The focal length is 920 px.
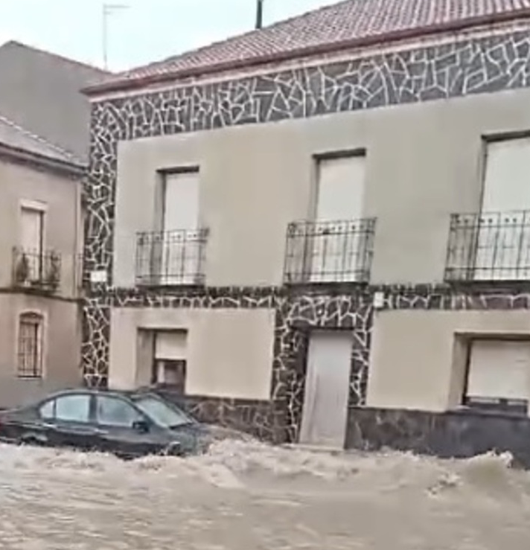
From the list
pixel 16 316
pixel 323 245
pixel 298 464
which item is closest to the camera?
pixel 298 464

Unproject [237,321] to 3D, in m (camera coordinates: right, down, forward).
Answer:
(-0.49, 0.81, 16.11)

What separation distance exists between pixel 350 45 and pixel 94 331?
743 centimetres

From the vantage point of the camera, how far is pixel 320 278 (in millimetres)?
15278

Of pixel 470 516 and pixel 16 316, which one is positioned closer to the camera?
pixel 470 516

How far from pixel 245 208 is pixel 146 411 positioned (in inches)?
211

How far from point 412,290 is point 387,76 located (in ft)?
11.2

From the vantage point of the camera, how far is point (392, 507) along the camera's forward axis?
972cm

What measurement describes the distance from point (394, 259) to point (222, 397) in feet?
13.6

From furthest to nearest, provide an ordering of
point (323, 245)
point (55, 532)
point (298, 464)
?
point (323, 245) > point (298, 464) > point (55, 532)

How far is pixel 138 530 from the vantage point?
320 inches

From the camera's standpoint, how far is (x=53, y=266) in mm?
22609

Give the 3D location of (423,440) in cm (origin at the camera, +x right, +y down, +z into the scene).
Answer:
(243, 254, 1393)

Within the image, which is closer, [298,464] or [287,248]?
[298,464]

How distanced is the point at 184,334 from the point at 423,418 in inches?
198

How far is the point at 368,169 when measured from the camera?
1479 centimetres

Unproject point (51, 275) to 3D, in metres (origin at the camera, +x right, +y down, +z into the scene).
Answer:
(-5.22, 0.00, 22.52)

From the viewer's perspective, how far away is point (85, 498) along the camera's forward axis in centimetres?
960

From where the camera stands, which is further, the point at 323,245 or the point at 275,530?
the point at 323,245

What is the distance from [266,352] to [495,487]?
5.71m

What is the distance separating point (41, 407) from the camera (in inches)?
481

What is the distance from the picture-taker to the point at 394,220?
14487 mm

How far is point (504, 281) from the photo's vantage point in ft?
43.9
